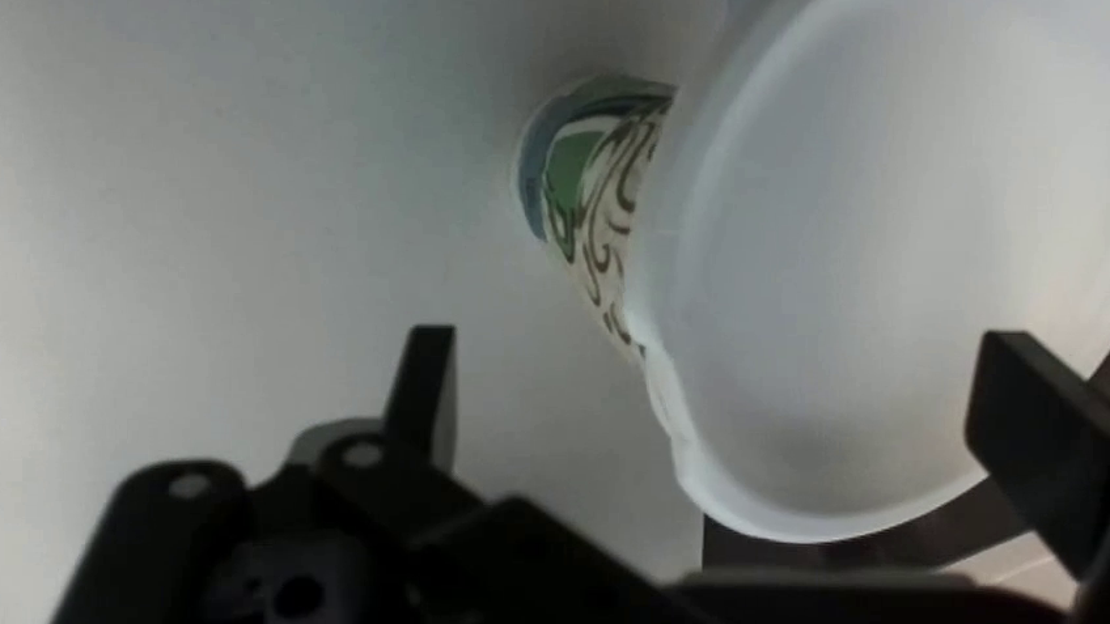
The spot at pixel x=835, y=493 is 132 millimetres above the table.
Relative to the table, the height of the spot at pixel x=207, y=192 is 0 millimetres.
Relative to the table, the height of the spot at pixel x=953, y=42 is 128 millimetres.
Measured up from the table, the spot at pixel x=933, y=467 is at 135 millimetres.
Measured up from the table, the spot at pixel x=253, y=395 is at 0 millimetres.
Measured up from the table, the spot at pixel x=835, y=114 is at 125 millimetres.
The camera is 263 millimetres above the table.
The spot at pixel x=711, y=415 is 127 millimetres above the table.
